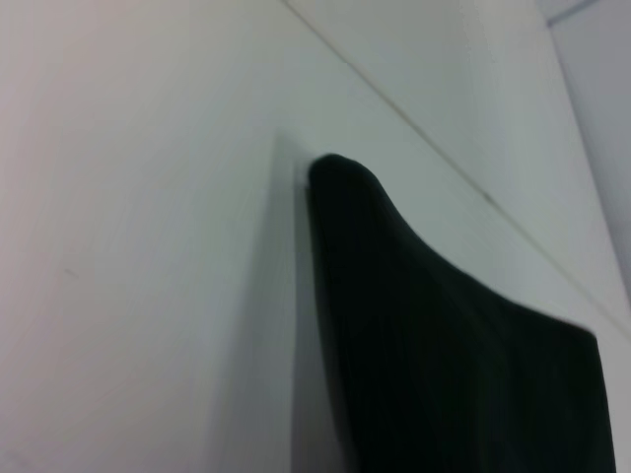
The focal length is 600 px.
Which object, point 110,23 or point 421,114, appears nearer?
point 110,23

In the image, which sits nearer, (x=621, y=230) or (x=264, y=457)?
(x=264, y=457)

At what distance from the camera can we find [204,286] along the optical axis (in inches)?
7.56

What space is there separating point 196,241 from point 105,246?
3.5cm

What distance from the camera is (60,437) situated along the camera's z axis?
140mm

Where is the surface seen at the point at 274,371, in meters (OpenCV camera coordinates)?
(-0.012, 0.045, 0.204)

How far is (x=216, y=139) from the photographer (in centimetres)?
22.2

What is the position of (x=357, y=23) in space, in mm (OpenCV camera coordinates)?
(29, -128, 356)

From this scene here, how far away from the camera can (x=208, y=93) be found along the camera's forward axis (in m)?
0.227

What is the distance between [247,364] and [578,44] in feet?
2.901

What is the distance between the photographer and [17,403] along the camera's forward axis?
0.442 feet

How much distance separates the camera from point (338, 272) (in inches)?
9.89

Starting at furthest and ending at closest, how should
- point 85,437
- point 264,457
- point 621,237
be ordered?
1. point 621,237
2. point 264,457
3. point 85,437

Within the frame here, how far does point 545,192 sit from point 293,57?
386 millimetres

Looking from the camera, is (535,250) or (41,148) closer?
(41,148)

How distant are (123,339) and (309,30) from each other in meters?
0.204

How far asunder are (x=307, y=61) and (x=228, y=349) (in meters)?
0.163

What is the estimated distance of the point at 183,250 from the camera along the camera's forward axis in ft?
0.625

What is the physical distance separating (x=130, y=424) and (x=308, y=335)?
85mm

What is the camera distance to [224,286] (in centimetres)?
19.9

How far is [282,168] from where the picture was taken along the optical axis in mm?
249

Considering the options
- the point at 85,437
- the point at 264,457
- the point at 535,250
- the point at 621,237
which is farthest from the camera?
the point at 621,237

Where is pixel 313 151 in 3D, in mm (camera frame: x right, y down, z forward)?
(2, -40, 273)
